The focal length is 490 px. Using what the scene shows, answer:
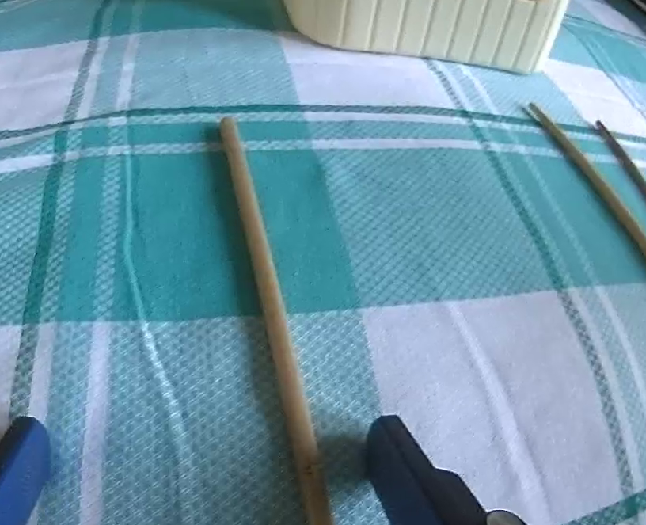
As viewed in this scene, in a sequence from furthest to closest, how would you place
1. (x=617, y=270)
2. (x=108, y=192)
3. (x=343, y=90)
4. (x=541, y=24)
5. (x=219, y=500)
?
(x=541, y=24), (x=343, y=90), (x=617, y=270), (x=108, y=192), (x=219, y=500)

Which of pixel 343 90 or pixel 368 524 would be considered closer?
pixel 368 524

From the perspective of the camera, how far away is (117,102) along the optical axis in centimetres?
18.7

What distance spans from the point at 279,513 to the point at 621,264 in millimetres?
167

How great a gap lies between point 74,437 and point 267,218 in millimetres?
90

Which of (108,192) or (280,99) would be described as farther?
(280,99)

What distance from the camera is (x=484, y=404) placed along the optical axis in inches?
5.22

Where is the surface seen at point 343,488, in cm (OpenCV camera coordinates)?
(0.7, 5.5, 11.2)

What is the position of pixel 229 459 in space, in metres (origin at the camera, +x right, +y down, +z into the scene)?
(-0.021, 0.048, 0.111)

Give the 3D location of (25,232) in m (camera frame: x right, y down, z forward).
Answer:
(-0.097, -0.011, 0.139)

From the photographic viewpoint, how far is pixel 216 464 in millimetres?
109

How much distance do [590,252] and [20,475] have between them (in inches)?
8.09

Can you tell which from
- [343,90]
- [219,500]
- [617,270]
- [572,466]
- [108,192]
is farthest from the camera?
[343,90]

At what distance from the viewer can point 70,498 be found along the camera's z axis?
9.6cm

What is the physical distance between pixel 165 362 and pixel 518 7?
0.246 meters

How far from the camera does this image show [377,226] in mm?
166

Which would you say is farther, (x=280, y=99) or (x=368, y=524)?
(x=280, y=99)

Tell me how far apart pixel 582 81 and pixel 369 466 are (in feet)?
0.958

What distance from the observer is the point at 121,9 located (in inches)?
9.55

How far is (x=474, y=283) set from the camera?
158 millimetres

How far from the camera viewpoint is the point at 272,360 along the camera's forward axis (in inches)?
5.10

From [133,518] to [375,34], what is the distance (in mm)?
233

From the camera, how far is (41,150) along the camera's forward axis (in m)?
0.163
